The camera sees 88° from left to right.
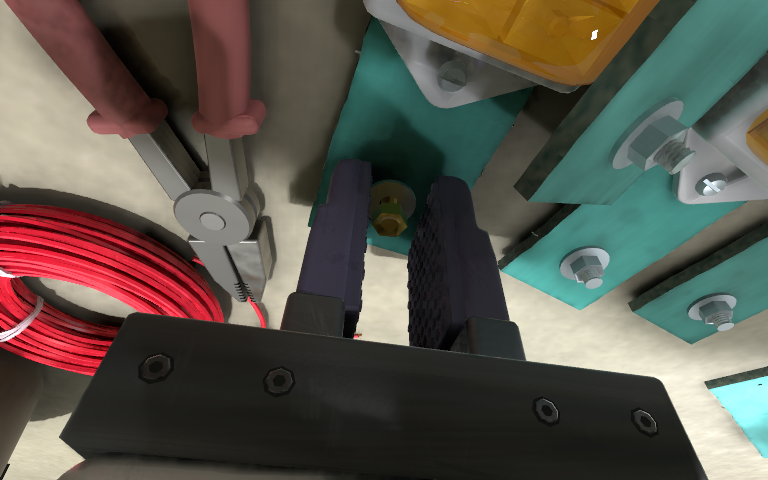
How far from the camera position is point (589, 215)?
139mm

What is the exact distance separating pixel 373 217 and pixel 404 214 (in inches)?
0.40

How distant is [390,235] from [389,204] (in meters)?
0.010

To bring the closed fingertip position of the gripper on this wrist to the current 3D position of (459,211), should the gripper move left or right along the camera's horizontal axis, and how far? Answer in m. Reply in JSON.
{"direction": "right", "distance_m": 0.018}

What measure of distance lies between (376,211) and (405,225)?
0.034 ft

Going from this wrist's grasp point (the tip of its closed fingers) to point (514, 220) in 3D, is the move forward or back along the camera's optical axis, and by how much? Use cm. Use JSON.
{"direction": "forward", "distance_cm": 2.1}

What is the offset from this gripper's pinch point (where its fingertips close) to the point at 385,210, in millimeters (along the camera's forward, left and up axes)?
(-7, 2, 0)

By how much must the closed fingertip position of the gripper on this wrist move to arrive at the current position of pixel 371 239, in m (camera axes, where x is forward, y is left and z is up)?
(0.016, 0.007, -0.009)

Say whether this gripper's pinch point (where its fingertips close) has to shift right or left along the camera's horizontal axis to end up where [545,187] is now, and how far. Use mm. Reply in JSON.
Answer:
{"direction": "right", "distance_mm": 32}

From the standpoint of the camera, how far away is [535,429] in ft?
0.206

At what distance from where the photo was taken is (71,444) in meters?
0.051

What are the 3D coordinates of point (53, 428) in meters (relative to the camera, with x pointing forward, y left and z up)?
(0.343, 0.285, -0.162)

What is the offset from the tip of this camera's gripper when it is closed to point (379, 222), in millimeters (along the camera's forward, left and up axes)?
(-5, 4, -3)

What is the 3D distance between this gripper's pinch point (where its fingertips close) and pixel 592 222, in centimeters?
7.2

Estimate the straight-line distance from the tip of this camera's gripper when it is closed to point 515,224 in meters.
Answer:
0.053

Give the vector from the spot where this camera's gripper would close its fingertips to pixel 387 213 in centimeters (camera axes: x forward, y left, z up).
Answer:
(-0.8, 0.2, -0.1)

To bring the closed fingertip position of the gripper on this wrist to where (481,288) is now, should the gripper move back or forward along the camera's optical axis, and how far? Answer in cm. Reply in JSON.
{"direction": "back", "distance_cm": 4.2}

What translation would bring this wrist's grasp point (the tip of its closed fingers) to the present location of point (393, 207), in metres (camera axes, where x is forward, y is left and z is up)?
(-0.005, 0.000, 0.002)

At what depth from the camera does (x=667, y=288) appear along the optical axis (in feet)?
0.547

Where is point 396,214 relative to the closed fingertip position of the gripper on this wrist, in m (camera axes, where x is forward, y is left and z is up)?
(-0.008, -0.001, -0.001)
